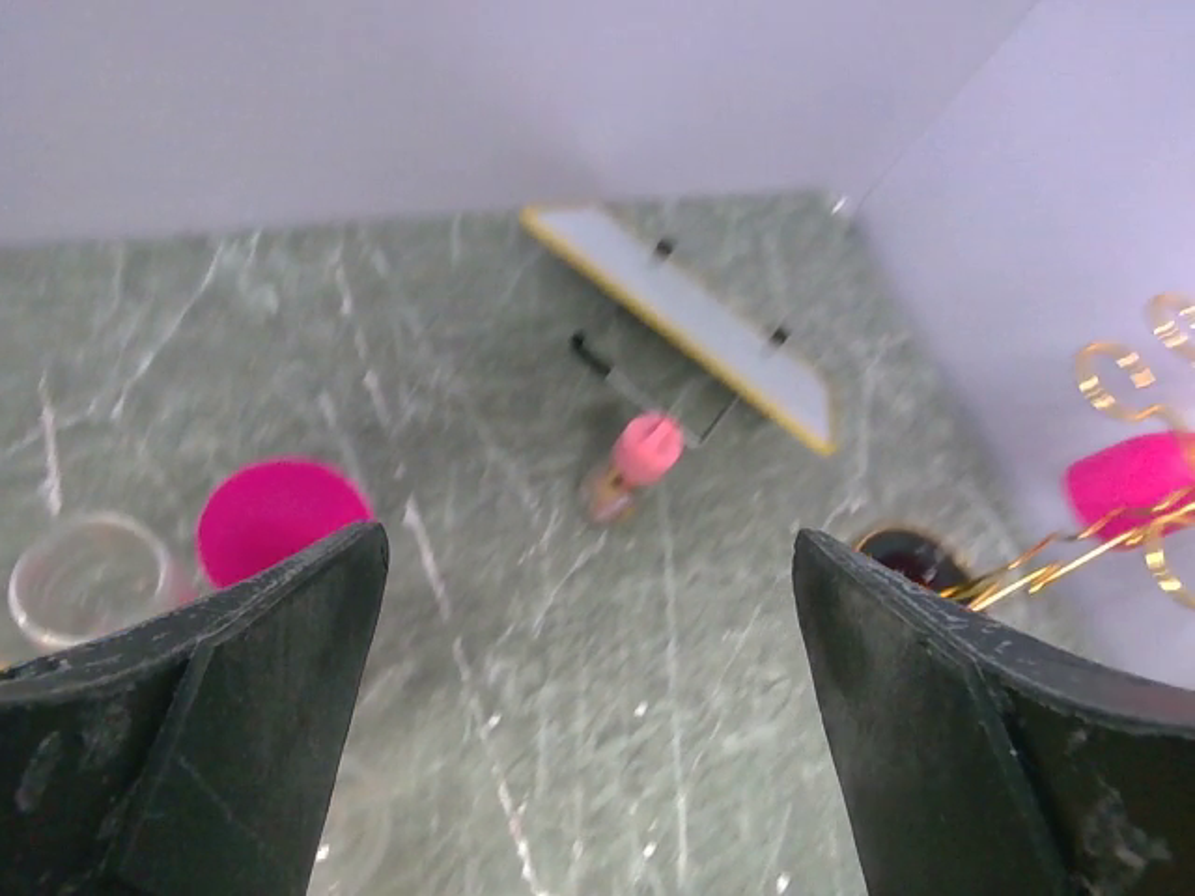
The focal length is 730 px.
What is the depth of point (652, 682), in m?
0.56
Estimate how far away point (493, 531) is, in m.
0.57
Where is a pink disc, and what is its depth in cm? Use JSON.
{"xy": [275, 504], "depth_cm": 38.8}
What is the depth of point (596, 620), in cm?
56.8
